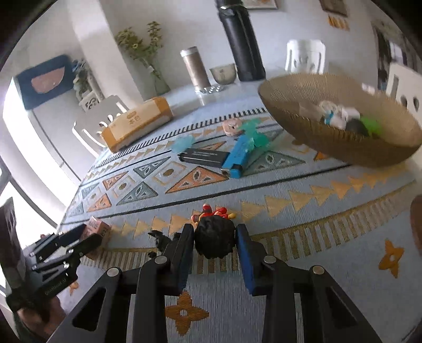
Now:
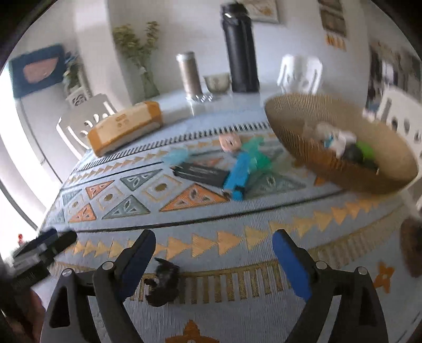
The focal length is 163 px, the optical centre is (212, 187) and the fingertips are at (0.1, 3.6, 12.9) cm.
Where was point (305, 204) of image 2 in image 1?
[303, 179]
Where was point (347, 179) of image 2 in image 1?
[350, 153]
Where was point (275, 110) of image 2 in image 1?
[269, 92]
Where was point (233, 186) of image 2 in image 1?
[231, 165]
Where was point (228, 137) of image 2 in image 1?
[231, 122]
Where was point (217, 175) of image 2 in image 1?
[217, 156]
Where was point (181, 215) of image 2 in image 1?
[184, 194]
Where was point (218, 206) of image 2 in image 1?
[218, 184]
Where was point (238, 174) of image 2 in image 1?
[237, 153]
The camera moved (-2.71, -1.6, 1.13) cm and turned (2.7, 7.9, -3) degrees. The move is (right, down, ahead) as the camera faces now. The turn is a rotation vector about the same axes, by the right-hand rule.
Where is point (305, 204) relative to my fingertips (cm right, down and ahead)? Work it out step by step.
Same point in image 1: (303, 179)
Lens distortion: too large to triangulate
Estimated depth: about 16.4 cm
Right of the camera: about 10.6 cm
Down from the camera: about 1.9 cm
Offset = (right, down, depth) - fingertips = (10.6, 1.9, 16.4) - (0.1, 3.6, 12.9) = (10.5, -1.7, 3.5) cm
Is that point where the fingertips would close? no
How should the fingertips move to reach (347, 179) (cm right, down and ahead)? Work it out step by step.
Same point in image 1: (350, 153)
Lens distortion: too large to triangulate
Estimated depth: about 11.6 cm
Right of the camera: about 12.9 cm
Down from the camera: about -0.8 cm
Offset = (right, down, depth) - fingertips = (12.9, -0.8, 11.6) - (0.1, 3.6, 12.9) = (12.8, -4.4, -1.3) cm
Is that point where the fingertips would close? no
